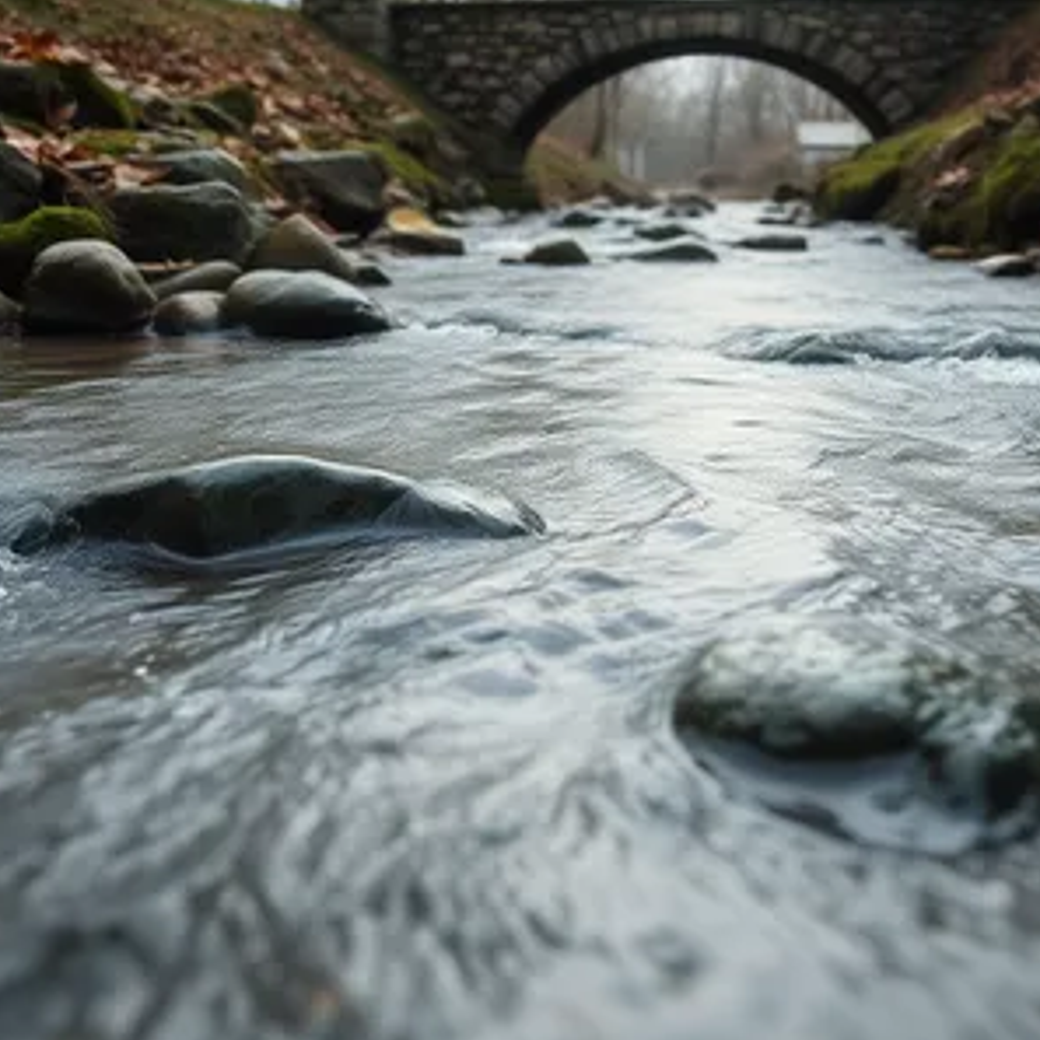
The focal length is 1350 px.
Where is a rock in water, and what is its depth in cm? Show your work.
Pixel: (288, 509)
Edges: (71, 509), (527, 509)
Apparent size = 527 - 71 = 456 px
Actual size ≈ 62.0 cm
Depth = focal length · actual size / apparent size = 1350 · 62.0 / 456 = 183.6 cm
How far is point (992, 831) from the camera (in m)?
1.273
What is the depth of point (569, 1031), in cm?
113.2
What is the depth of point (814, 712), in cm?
135.0
